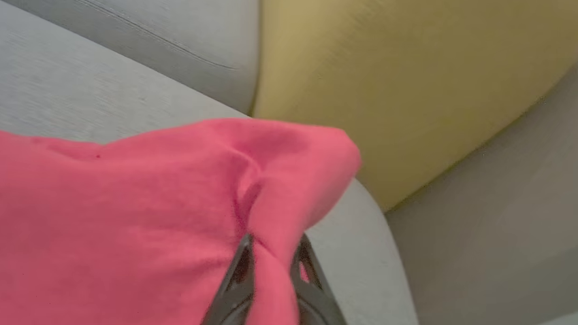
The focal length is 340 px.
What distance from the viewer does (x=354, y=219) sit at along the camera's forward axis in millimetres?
374

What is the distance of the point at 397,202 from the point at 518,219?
17.7cm

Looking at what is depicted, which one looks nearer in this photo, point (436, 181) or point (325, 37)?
point (325, 37)

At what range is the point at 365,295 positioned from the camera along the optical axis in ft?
0.956

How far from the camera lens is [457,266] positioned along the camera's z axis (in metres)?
0.502

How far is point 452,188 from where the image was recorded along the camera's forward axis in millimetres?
563

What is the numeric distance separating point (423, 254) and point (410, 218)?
2.87 inches

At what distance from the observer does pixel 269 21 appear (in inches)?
26.24

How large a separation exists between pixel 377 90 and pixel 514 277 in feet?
1.011

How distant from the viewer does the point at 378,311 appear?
0.288 meters

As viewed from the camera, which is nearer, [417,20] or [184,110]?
[184,110]

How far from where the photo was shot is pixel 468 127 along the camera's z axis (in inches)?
19.18

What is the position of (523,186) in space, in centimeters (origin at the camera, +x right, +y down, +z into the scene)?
(32.7, 3.4, 48.1)

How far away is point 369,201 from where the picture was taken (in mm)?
440

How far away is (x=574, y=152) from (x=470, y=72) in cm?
17.9

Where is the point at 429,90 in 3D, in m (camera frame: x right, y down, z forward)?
(0.175, -0.088, 0.446)

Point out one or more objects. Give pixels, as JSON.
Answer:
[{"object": "garment", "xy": [37, 249]}]

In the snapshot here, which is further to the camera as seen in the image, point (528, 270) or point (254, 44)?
point (254, 44)
